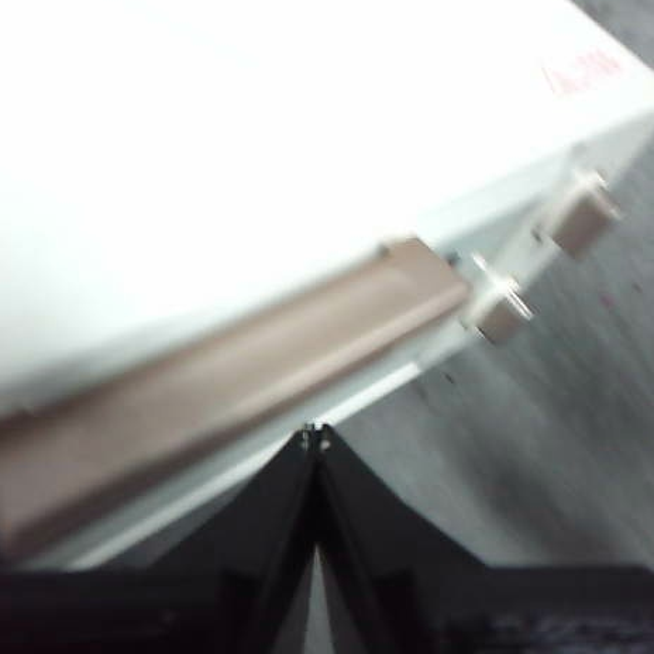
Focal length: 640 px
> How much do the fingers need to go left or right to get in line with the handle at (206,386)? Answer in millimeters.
Left: 27mm
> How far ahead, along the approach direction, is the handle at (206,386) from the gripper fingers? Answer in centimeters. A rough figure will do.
3cm
